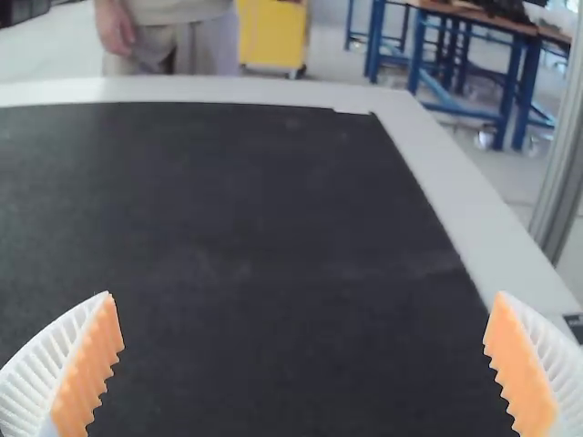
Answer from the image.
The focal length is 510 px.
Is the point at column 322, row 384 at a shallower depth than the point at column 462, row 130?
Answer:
yes
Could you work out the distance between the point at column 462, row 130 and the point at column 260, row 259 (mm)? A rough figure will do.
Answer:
About 2966 mm.
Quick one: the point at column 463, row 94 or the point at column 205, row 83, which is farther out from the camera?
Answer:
The point at column 463, row 94 is the farther one.
